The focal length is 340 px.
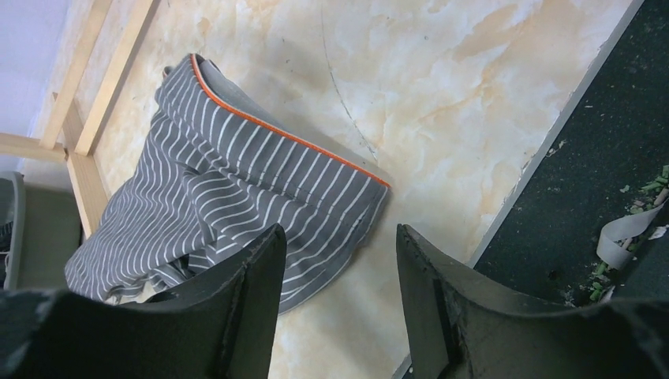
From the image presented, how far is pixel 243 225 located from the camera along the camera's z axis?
172 millimetres

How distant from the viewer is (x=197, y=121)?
166 millimetres

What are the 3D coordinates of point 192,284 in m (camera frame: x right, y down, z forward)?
(-0.037, 0.024, 0.084)

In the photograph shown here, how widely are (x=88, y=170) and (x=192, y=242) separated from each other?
0.258 meters

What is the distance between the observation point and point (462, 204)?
144 millimetres

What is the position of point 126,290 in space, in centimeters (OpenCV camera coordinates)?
(-18.0, 8.5, 28.4)

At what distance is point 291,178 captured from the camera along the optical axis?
163 millimetres

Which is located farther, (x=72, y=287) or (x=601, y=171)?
(x=72, y=287)

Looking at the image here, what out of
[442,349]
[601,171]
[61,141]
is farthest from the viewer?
[61,141]

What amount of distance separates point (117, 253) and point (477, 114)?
26.0cm

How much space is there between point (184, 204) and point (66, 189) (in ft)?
0.913

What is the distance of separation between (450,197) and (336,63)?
0.102 meters

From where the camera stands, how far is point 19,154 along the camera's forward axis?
35.3 cm

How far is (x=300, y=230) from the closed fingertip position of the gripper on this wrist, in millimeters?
23

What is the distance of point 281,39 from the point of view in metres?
0.225

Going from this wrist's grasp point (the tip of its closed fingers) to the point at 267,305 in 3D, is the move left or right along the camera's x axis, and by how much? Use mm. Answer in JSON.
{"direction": "left", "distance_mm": 24}

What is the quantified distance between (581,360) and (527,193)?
0.380ft

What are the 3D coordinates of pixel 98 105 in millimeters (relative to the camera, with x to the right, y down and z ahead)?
(-268, -93, 373)

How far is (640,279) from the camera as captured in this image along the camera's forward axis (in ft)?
0.346

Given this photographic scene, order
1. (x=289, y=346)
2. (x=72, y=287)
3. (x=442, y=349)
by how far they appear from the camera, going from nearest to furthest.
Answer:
(x=442, y=349) → (x=289, y=346) → (x=72, y=287)

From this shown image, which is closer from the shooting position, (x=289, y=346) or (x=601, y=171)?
(x=601, y=171)

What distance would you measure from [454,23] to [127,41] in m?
0.345

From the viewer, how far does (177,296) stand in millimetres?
74

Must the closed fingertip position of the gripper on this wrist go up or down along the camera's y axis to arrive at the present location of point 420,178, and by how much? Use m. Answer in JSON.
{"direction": "up", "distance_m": 0.025}

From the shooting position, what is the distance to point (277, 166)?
16.3cm

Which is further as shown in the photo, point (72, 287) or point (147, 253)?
point (72, 287)

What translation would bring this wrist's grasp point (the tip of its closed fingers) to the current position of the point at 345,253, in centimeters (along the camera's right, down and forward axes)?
(0.2, 1.2, 1.6)
